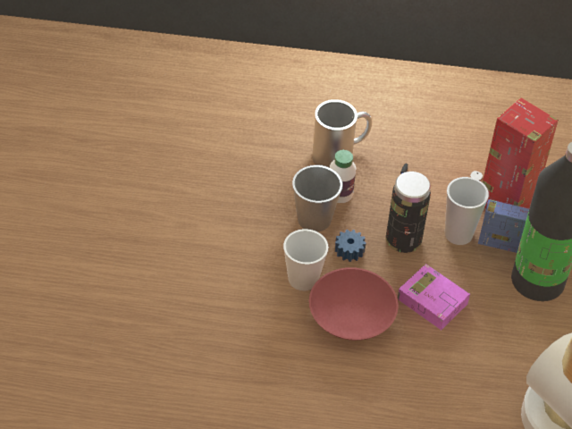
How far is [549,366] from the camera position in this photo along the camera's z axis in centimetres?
185.3

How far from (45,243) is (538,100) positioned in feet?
3.063

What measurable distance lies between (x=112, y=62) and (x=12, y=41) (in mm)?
196

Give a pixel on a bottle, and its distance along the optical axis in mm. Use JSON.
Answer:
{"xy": [345, 173], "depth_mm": 2161}

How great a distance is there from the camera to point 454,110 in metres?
2.368

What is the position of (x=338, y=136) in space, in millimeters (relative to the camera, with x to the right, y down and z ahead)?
(88, -132, 2190)

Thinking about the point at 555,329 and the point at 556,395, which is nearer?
the point at 556,395

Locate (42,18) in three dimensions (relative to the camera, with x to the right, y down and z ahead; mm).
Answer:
(-488, -393, 2608)

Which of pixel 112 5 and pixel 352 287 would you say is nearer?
pixel 352 287

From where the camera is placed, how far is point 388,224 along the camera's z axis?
212.5 cm

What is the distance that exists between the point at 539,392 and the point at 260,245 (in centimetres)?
52.9

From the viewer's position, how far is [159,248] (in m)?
2.134

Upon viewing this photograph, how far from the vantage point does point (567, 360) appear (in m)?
1.828

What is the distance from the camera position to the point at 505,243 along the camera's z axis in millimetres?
2145

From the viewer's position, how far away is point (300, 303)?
2071mm

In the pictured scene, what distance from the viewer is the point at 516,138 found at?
2.063 meters

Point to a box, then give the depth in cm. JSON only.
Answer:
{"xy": [433, 297], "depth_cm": 205.5}

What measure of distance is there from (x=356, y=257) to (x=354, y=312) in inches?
4.25

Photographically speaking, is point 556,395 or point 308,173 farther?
point 308,173
